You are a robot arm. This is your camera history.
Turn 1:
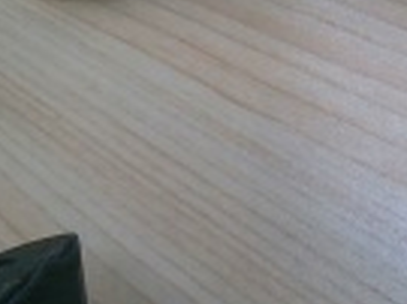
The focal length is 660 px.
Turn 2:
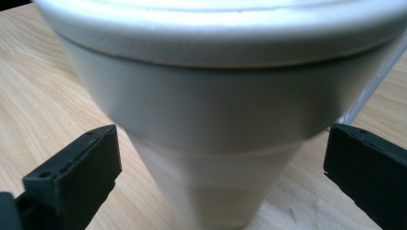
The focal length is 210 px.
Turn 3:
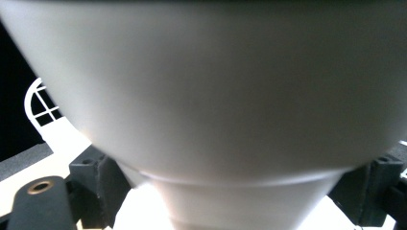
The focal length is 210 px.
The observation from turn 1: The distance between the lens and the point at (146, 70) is 0.13 m.
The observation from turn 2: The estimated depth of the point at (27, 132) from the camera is 0.19 m.
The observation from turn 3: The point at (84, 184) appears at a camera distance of 0.07 m.
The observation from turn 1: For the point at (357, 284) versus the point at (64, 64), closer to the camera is the point at (357, 284).
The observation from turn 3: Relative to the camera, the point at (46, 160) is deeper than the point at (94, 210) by 0.37 m.
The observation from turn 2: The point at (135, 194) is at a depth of 0.15 m.
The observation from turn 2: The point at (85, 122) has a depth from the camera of 0.20 m.
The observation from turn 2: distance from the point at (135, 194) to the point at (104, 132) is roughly 0.10 m
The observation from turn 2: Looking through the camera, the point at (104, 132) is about 0.07 m away.
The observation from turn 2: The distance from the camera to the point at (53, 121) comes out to 0.20 m.
